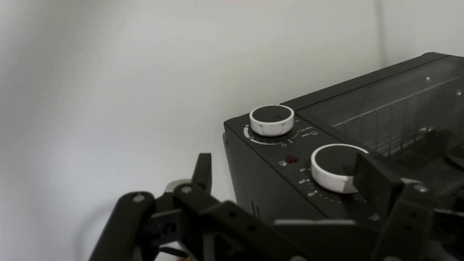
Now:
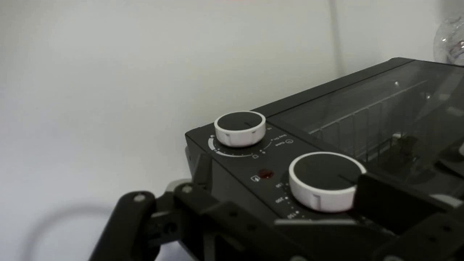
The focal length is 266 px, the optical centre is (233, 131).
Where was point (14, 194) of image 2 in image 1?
[92, 165]
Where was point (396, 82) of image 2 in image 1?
[427, 78]
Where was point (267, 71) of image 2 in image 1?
[298, 67]
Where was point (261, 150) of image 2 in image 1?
[289, 139]
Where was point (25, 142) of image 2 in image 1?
[101, 125]
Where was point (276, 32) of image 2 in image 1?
[308, 30]
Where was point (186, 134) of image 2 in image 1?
[224, 122]
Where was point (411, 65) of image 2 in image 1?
[445, 60]
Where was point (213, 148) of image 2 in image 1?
[247, 136]
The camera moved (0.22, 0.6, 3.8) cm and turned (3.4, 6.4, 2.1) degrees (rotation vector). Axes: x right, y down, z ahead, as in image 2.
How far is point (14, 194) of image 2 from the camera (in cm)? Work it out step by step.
Match in image 1: (92, 165)
Lens distortion: small
Corrected for the turn = (92, 165) rotated by (-3.4, -6.4, -2.1) degrees = (51, 190)
Shift in x = 51 − 14 = 37 px
Pixels from centre = 51 − 233 = -182 px
Depth = (focal length × move right − pixels from centre × move ahead) / shift = (266 × 0.22 − (-182) × 3.8) / 37 = (58.52 − (-691.6)) / 37 = 750.12 / 37 = 20.3 cm
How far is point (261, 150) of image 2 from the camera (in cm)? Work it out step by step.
Match in image 1: (289, 139)
Lens distortion: small
Corrected for the turn = (289, 139) rotated by (-3.4, -6.4, -2.1) degrees = (259, 153)
Shift in y = 153 − 150 = 3 px, too small to triangulate
Depth by eye ≈ 20.4 cm
